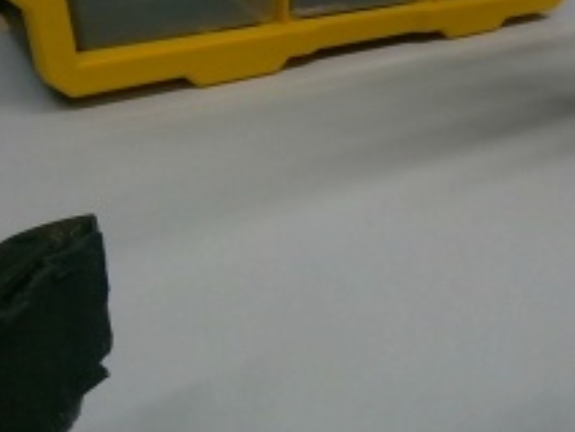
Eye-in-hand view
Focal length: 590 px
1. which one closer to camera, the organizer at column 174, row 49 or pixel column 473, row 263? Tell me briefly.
Looks like pixel column 473, row 263.
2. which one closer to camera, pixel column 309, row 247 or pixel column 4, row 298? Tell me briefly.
Looks like pixel column 4, row 298.
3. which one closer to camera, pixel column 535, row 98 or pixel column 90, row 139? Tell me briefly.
Looks like pixel column 90, row 139.
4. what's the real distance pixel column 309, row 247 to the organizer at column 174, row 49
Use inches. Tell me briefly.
approx 5.9 inches
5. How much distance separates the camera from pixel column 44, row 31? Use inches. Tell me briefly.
Roughly 10.8 inches.
